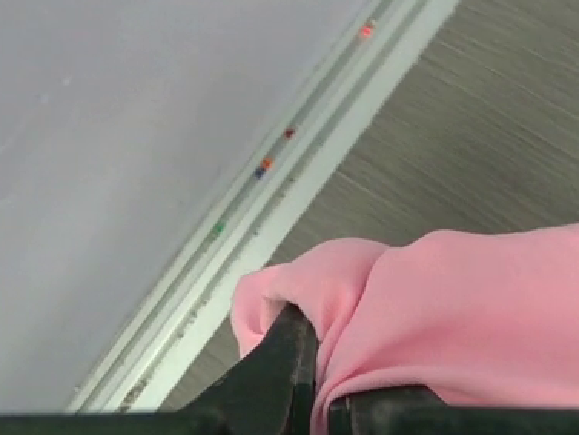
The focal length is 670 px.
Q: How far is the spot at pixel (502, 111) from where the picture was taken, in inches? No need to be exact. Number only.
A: 18
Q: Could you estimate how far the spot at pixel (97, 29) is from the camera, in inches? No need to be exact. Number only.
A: 14
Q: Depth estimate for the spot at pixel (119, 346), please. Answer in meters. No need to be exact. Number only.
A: 0.54
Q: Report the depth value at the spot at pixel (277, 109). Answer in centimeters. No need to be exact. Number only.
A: 54
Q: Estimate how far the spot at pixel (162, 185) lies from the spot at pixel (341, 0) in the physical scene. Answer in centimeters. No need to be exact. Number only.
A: 20
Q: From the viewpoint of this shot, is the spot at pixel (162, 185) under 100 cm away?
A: yes
